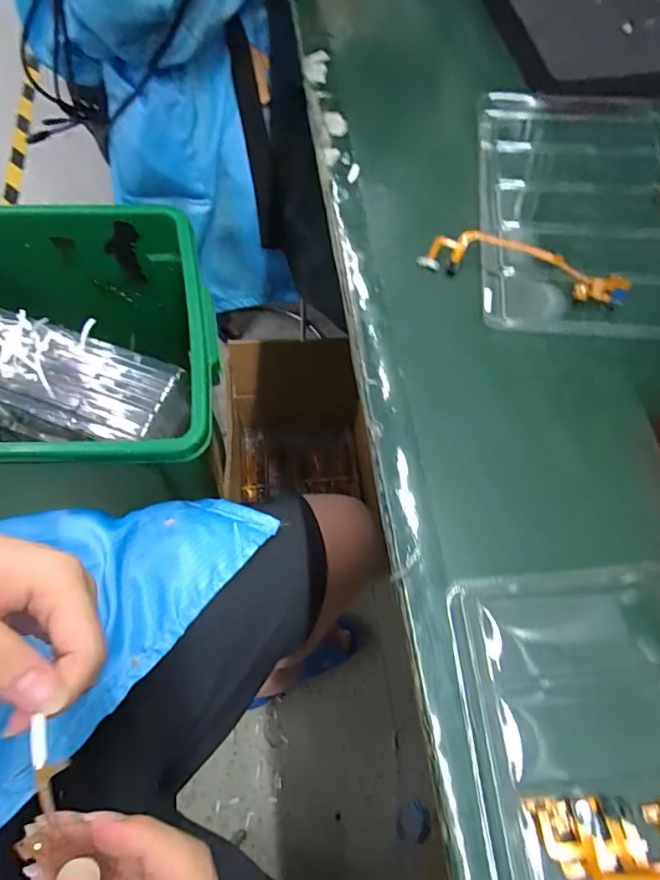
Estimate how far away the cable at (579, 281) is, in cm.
31.6
